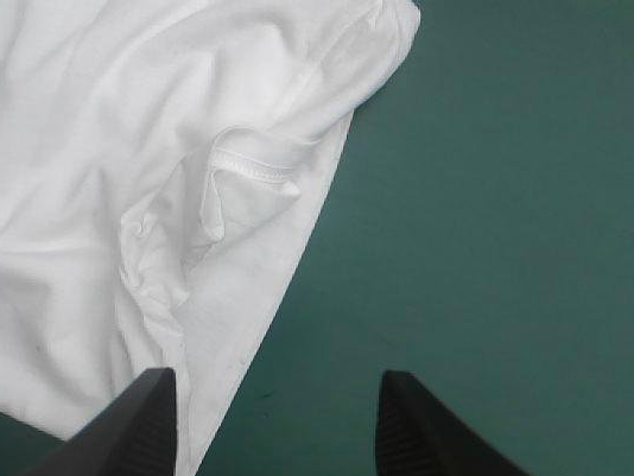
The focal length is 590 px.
Query: Robot hand: nearer to the stitched sleeve hem located at x=248, y=165 or to the white T-shirt located at x=25, y=165?
Result: stitched sleeve hem
